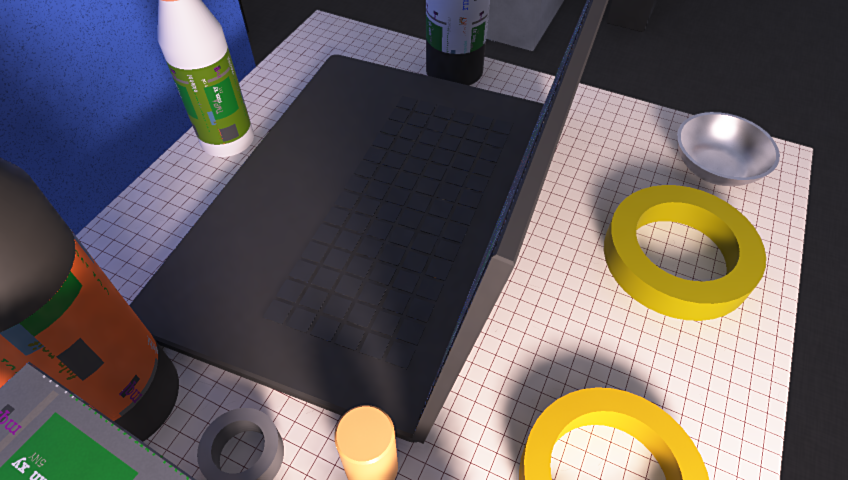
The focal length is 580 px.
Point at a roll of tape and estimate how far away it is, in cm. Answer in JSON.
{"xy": [233, 428], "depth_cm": 36.9}
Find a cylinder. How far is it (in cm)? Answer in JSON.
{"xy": [367, 444], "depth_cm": 31.3}
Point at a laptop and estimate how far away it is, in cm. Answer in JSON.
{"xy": [366, 237], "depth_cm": 46.1}
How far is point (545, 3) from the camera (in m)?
1.910
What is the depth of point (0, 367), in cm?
27.0
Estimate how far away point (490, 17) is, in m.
1.967
